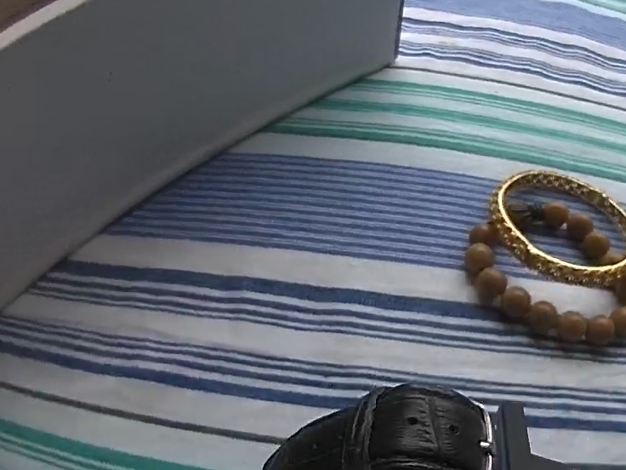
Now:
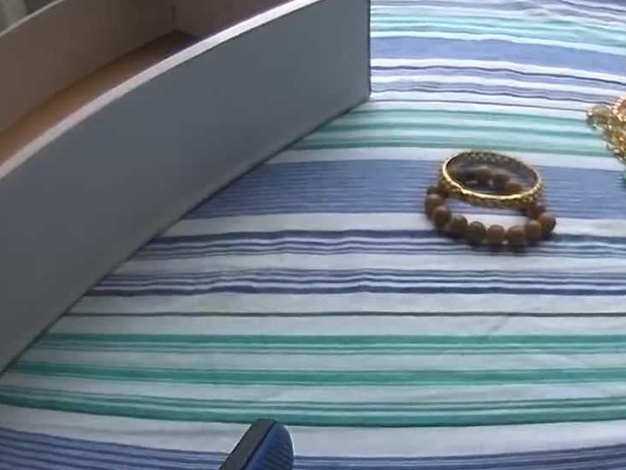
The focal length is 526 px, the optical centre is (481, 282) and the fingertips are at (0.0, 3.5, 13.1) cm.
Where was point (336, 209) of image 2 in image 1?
[328, 246]
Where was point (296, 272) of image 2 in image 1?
[257, 359]
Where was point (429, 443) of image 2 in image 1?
out of view
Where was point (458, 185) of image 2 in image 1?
[522, 234]
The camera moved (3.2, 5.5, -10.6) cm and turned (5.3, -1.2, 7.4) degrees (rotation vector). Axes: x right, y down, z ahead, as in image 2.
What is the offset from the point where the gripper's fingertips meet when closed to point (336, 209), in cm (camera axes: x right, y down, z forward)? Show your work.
Match in image 1: (328, 246)
Lens distortion: small
Corrected for the turn = (328, 246) rotated by (-5.3, 1.2, -7.4) degrees = (340, 314)
Shift in y = 314 - 209 = 105 px
Pixels from centre = 314 - 282 = 32 px
Depth = (focal length * move down - pixels from centre * move ahead) / shift = (526 * 5.5 - 32 * (-10.6)) / 105 = (2893 - (-339.2)) / 105 = 3232.2 / 105 = 30.8 cm
Right of the camera ~ -8.8 cm
Down from the camera ~ -4.5 cm
Offset = (right, down, depth) - fingertips = (-8.8, -4.5, 30.8) - (0.0, 3.5, 13.1) = (-8.8, -8.0, 17.7) cm
Between the fingers? no
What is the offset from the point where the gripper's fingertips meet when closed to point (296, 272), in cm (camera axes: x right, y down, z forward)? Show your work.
Match in image 1: (257, 359)
Lens distortion: noticeable, but triangulation still works here
Corrected for the turn = (257, 359) rotated by (-5.3, 1.2, -7.4) degrees = (280, 437)
Shift in y = 437 - 272 = 165 px
Pixels from centre = 437 - 282 = 155 px
Depth = (focal length * move down - pixels from centre * move ahead) / shift = (526 * 5.5 - 155 * (-10.6)) / 165 = (2893 - (-1643)) / 165 = 4536 / 165 = 27.5 cm
Right of the camera ~ -10.1 cm
Down from the camera ~ -0.5 cm
Offset = (right, down, depth) - fingertips = (-10.1, -0.5, 27.5) - (0.0, 3.5, 13.1) = (-10.1, -4.0, 14.4) cm
Between the fingers? no
